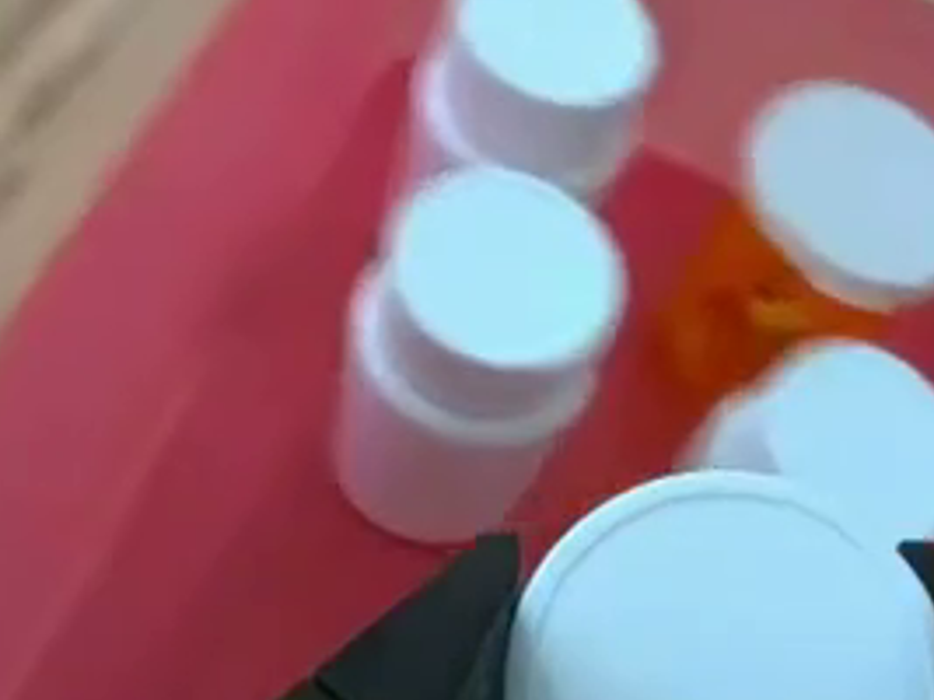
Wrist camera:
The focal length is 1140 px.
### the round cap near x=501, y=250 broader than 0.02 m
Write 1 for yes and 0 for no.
1

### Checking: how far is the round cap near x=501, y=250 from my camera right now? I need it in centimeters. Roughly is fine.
17 cm

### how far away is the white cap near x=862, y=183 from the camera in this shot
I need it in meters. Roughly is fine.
0.21 m

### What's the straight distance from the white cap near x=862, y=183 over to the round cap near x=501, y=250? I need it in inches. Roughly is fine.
3 in

